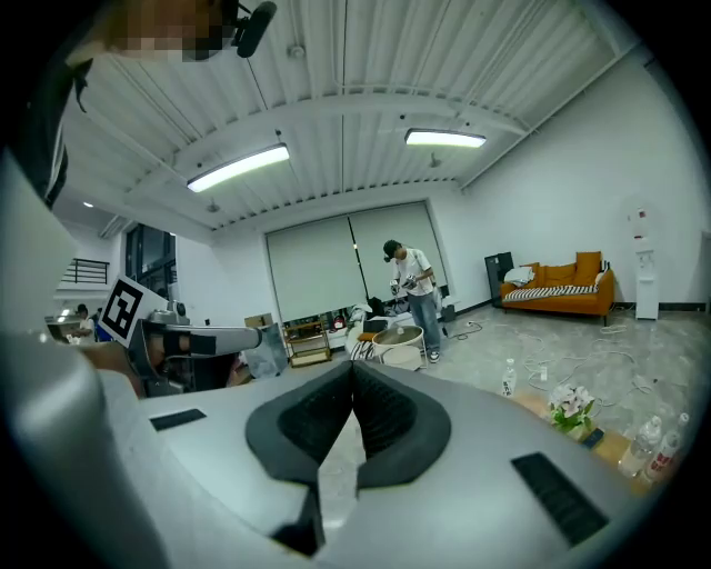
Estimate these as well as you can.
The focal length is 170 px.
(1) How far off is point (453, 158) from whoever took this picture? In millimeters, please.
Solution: 2411 mm
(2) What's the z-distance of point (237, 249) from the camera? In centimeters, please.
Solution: 292.0 cm
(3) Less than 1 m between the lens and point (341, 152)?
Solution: no
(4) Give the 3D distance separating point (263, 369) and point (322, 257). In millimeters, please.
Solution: 2255 mm
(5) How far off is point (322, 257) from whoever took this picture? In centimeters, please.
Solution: 321.0 cm
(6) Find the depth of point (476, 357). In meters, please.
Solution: 1.574 m
